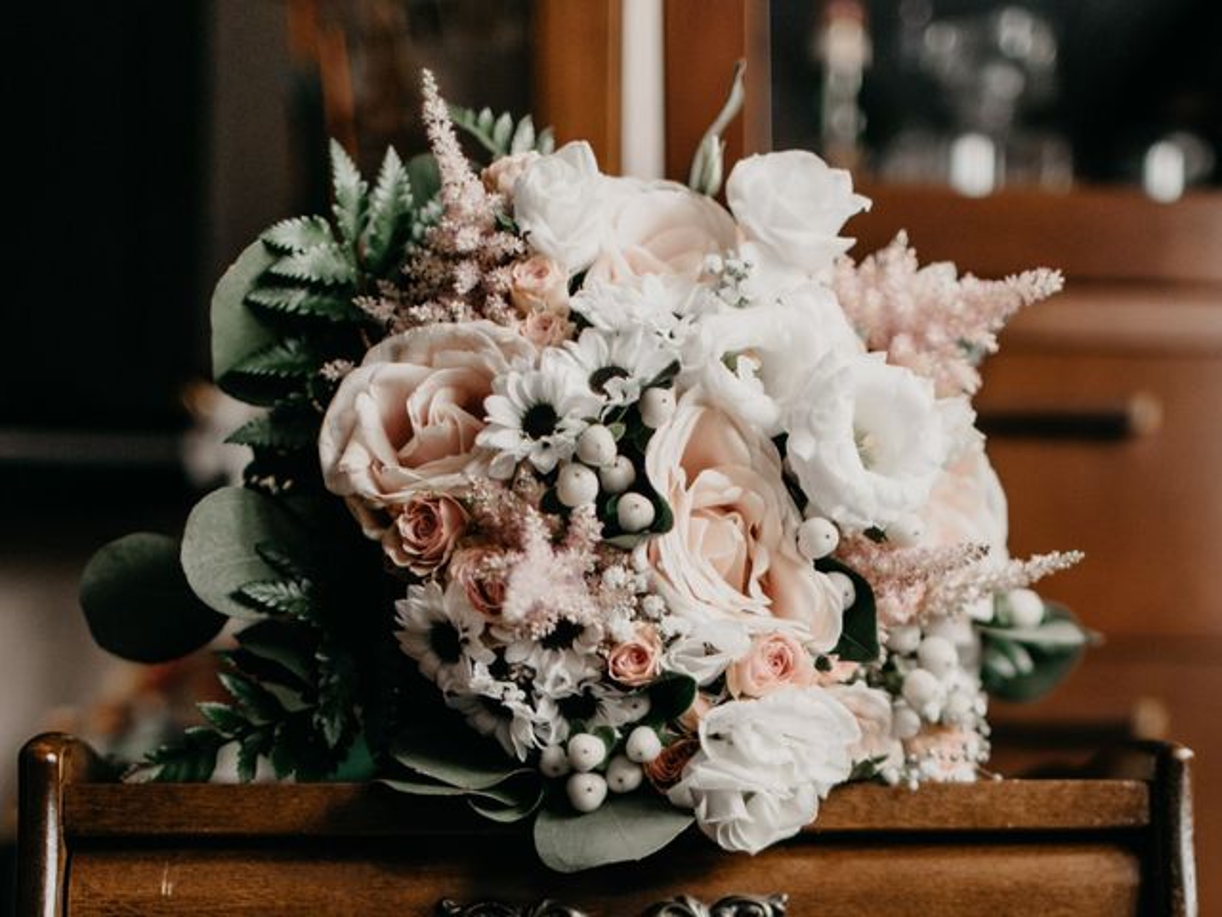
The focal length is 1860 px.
- the peach colored rose located at 732,530 overall length: 8.9cm.
- the bridal bouquet located at 594,501_width: 32.4cm.
- the peach colored rose located at 732,530 distance from viewpoint: 60.7cm.
- measured depth of the bridal bouquet located at 594,501: 60.2cm.
